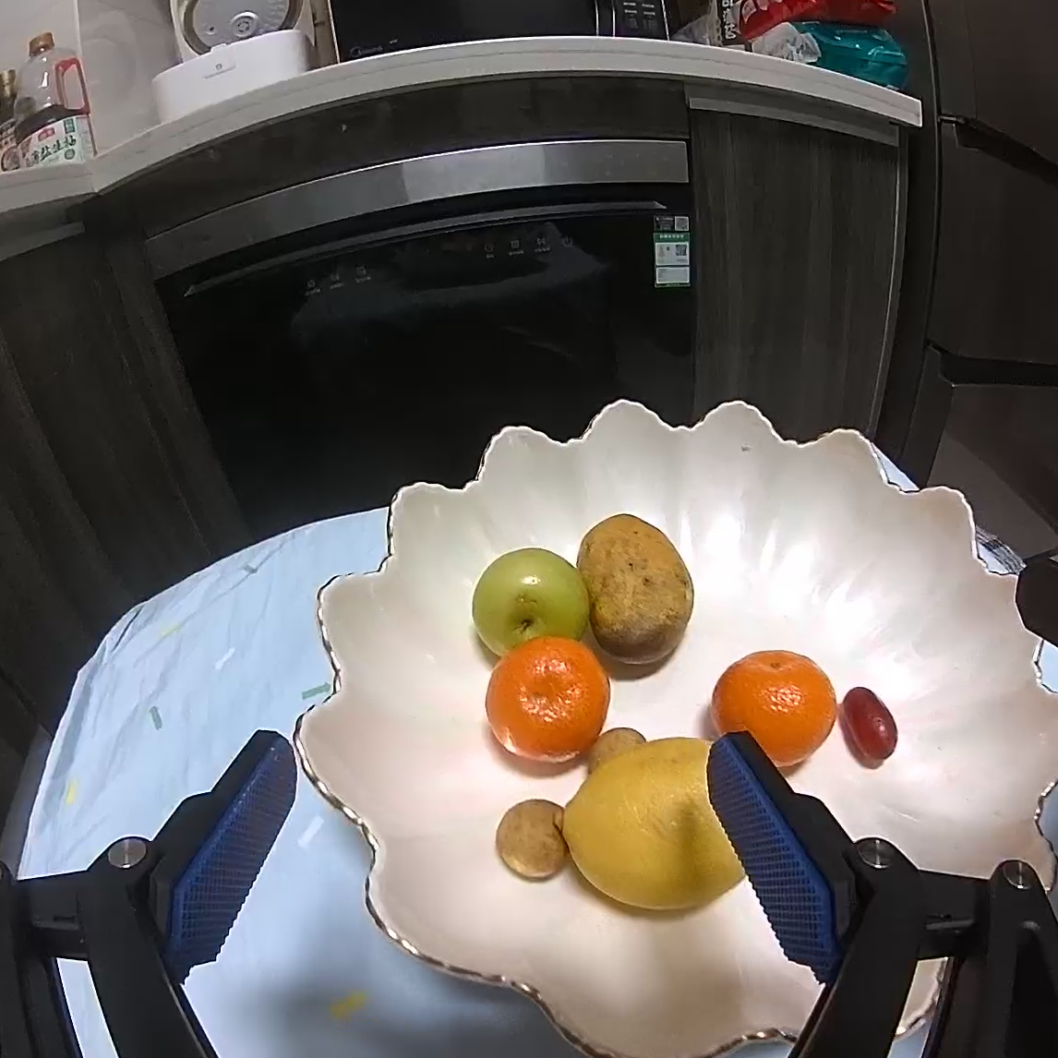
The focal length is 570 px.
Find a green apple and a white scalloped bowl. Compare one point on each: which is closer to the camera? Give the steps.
Green apple: at (530, 598), depth ≈ 21.9 cm
White scalloped bowl: at (830, 528), depth ≈ 25.1 cm
Depths: 21.9 < 25.1
Answer: green apple
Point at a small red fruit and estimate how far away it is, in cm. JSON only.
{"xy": [867, 726], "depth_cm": 18.3}
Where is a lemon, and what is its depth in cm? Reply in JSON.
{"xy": [643, 823], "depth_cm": 13.9}
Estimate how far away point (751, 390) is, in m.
0.665
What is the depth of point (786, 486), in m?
0.265
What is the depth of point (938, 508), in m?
0.204
